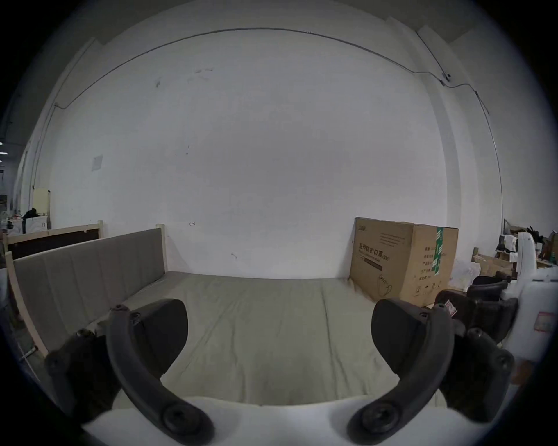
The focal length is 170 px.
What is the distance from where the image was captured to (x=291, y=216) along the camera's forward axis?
3.915ft

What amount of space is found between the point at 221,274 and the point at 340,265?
93.9 centimetres

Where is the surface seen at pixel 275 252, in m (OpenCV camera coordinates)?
(-0.032, 0.214, 1.205)

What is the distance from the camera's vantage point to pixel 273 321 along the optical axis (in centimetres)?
68.7

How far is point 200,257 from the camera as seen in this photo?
1.165m

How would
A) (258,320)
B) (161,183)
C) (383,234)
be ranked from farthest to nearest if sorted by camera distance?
1. (161,183)
2. (383,234)
3. (258,320)

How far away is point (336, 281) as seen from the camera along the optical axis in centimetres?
118.0

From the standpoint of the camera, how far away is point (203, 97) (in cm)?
105.0

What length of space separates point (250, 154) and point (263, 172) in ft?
0.555

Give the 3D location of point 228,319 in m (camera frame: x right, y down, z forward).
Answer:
(-0.238, 0.448, 0.665)

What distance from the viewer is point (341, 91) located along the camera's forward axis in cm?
109.3

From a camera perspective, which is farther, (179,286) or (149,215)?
(149,215)

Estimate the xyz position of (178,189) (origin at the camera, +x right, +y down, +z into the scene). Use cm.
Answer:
(-78.1, -26.3, 111.0)

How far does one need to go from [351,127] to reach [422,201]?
3.389 feet

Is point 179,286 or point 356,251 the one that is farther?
point 356,251

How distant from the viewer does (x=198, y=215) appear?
3.742ft

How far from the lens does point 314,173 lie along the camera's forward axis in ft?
3.850

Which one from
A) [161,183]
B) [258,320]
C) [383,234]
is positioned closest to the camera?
[258,320]

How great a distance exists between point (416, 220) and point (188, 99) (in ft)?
7.860

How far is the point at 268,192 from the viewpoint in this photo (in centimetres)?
116.6

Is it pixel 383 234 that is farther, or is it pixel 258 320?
pixel 383 234

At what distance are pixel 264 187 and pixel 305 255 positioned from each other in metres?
0.588

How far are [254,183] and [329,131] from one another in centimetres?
72.5
